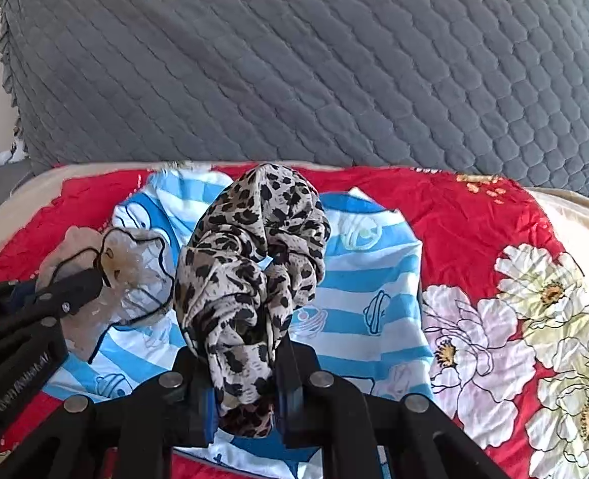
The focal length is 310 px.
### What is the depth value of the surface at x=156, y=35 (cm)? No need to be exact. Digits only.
42

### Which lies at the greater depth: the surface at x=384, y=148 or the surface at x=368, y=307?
surface at x=384, y=148

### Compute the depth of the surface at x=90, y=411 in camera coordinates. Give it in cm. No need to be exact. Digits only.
6

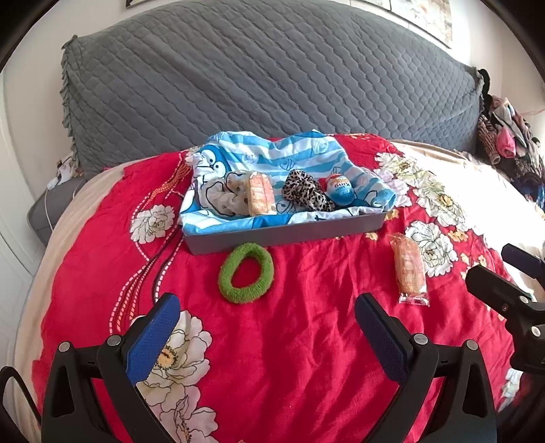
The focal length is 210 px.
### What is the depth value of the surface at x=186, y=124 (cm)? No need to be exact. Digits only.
57

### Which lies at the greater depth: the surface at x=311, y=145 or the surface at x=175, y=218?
surface at x=311, y=145

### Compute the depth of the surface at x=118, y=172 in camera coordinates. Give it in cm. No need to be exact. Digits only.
49

